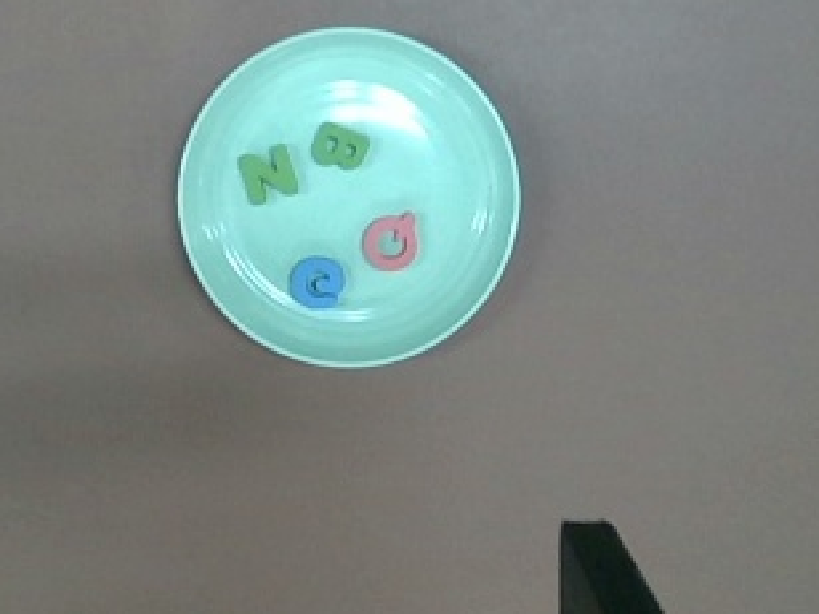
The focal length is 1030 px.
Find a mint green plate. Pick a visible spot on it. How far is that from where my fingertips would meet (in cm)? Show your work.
Where the fingertips would meet: at (257, 543), depth ≈ 16.4 cm
Mint green plate: at (347, 179), depth ≈ 61.9 cm
Forward = object depth − fingertip depth = 61.9 − 16.4 = 45.5 cm
Right of the fingertips ≈ 2.4 cm
Down from the fingertips ≈ -5.4 cm
Distance = √(forward² + right² + down²) = √(45.5² + 2.4² + (-5.4)²) = 45.9 cm
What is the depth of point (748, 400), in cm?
62.0
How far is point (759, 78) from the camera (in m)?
0.610
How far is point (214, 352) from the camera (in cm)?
63.2
